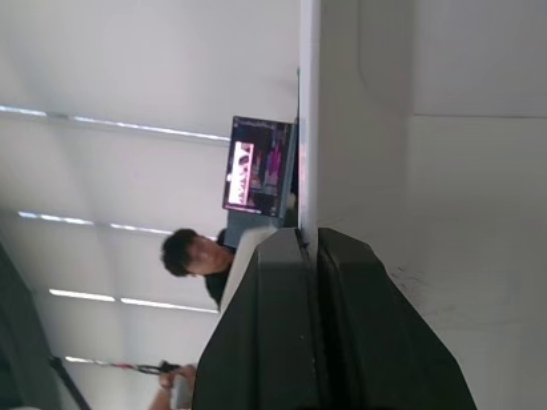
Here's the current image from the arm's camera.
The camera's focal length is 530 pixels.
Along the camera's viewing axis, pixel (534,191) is 5.0 in out.
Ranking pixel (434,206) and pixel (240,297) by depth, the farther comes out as pixel (434,206).
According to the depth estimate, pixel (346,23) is 4.9 in from the camera.
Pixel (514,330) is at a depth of 4.8 in.
